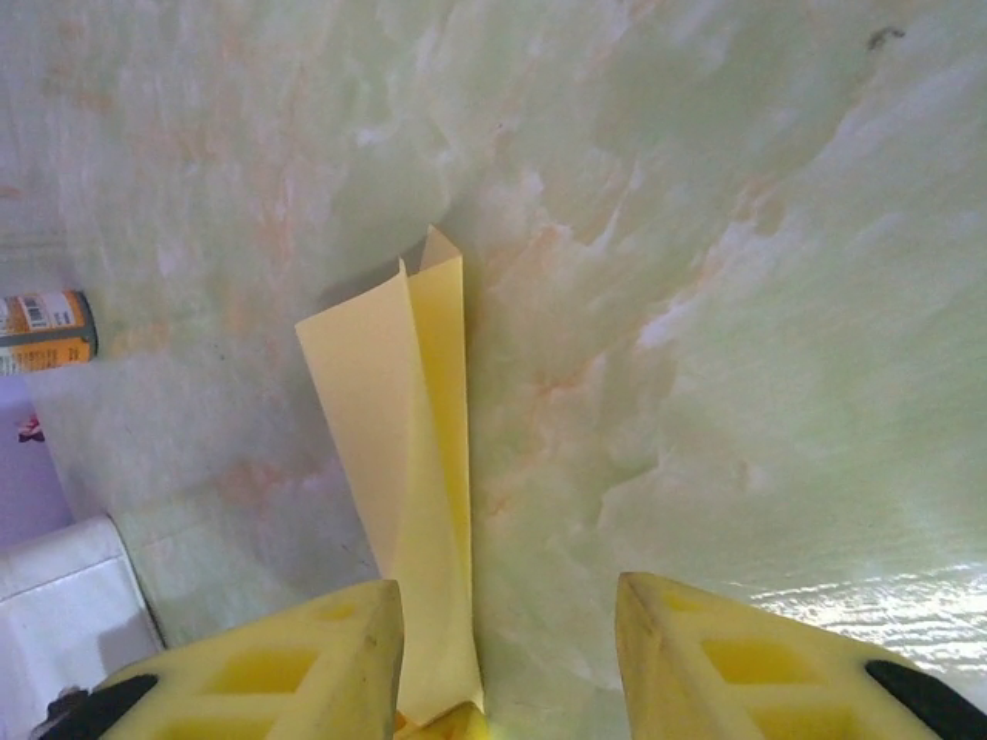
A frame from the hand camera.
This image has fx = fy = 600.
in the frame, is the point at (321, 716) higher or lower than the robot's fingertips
lower
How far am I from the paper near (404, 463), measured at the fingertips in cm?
10.4 centimetres
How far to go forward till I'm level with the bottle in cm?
30.2 centimetres
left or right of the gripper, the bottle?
left
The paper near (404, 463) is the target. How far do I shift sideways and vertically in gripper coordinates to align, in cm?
left by 3.1 centimetres, down by 3.5 centimetres
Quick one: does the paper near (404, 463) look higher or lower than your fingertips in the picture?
higher
